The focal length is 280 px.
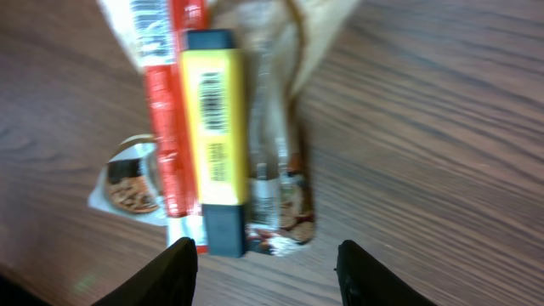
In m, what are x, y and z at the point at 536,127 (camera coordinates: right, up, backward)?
(0.133, 0.012, -0.136)

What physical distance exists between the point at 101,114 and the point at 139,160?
0.212ft

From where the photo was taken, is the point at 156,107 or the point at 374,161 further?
the point at 374,161

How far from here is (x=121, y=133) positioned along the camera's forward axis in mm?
213

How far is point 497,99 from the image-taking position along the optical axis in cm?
13.7

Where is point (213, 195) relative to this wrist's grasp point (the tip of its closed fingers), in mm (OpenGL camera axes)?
(-28, 13, -45)

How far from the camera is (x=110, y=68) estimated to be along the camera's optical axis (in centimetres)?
19.8

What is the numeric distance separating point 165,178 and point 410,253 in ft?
0.51

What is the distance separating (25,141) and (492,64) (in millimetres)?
353

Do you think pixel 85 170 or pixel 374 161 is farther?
pixel 85 170

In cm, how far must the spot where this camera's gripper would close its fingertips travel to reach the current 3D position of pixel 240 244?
5.9

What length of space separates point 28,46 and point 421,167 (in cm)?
29.6

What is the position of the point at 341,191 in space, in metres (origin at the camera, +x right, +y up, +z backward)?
(0.046, -0.025, -0.175)

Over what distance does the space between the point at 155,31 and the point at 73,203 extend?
21.0 centimetres

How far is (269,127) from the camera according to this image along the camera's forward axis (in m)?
0.14

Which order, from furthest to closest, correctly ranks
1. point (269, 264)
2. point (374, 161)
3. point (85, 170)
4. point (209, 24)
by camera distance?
point (85, 170)
point (269, 264)
point (374, 161)
point (209, 24)

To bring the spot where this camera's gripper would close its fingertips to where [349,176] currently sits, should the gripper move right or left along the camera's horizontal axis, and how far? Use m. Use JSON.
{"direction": "right", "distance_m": 0.050}

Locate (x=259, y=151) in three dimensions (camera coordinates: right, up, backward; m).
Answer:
(-0.005, 0.000, -0.145)

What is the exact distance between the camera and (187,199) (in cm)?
15.2

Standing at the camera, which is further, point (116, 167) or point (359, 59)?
point (116, 167)

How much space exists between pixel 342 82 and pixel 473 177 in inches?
3.48

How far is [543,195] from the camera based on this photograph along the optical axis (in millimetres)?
143

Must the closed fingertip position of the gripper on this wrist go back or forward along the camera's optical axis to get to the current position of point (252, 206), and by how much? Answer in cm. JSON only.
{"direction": "forward", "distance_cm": 6.3}

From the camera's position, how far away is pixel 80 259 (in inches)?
10.86

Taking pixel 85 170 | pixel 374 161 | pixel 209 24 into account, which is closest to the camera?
pixel 209 24

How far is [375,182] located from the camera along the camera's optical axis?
0.17m

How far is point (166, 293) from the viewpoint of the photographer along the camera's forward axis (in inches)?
2.75
